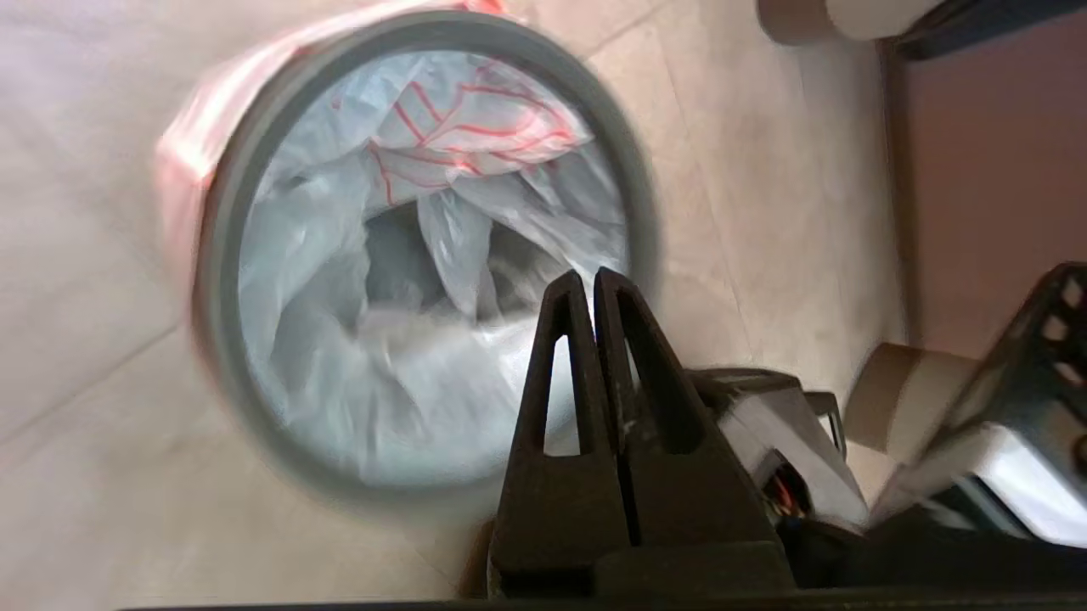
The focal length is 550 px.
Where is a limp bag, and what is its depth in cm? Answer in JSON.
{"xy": [481, 232], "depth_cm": 38.0}
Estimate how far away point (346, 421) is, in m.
0.263
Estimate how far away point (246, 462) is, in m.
0.484
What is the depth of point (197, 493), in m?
0.465
